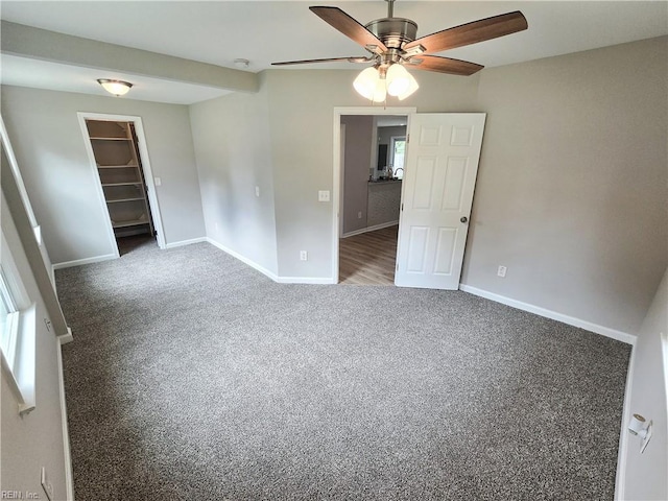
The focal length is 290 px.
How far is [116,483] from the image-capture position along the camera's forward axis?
4.79ft

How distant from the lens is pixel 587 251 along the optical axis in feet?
8.45

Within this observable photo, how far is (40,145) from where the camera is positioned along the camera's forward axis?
3594 millimetres

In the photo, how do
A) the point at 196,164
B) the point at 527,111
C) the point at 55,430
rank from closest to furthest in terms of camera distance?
1. the point at 55,430
2. the point at 527,111
3. the point at 196,164

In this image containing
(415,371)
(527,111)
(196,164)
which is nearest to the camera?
(415,371)

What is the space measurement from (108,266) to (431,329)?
14.3 feet

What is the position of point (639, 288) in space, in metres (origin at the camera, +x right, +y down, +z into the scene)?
(2.51, 0.31, 2.39)

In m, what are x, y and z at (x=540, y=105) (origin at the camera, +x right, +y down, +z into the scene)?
(1.81, -1.27, 2.56)

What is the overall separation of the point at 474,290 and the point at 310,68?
2.97 metres

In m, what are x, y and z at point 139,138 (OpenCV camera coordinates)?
(-2.88, -1.66, 4.30)

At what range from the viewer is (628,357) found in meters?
2.33

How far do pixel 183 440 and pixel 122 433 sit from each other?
1.22 ft

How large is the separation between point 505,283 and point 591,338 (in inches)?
32.4

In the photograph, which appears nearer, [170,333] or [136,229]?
[170,333]

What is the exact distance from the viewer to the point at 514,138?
9.05 feet

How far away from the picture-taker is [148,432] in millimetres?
1722

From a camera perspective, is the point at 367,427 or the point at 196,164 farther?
the point at 196,164

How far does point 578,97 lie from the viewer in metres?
2.37

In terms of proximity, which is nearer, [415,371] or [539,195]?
[415,371]

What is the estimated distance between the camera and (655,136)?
84.0 inches

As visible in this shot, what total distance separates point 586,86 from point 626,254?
1399 mm

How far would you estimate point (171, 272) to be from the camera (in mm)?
3947

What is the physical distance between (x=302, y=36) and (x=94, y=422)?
2.86 metres
